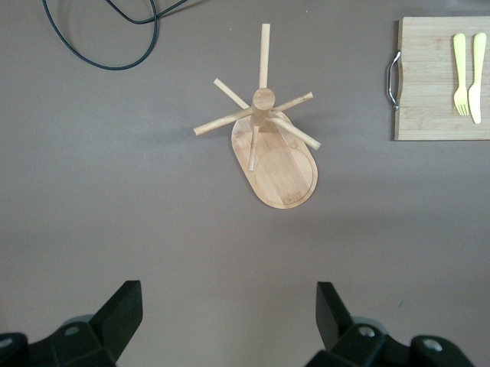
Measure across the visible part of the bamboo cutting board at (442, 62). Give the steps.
Actual size: about 23.6 cm
Edge pixels: (442, 17), (442, 139)
Size in pixels = 139 - 17 = 122 px
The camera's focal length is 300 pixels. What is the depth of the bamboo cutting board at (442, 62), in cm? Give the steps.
Depth = focal length * actual size / size in pixels = 300 * 23.6 / 122 = 58.0 cm
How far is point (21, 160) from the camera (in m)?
0.609
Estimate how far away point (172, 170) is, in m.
0.616
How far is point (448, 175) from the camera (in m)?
0.623
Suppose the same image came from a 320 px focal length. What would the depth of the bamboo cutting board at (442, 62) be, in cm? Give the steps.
Depth = focal length * actual size / size in pixels = 320 * 23.6 / 122 = 61.9 cm
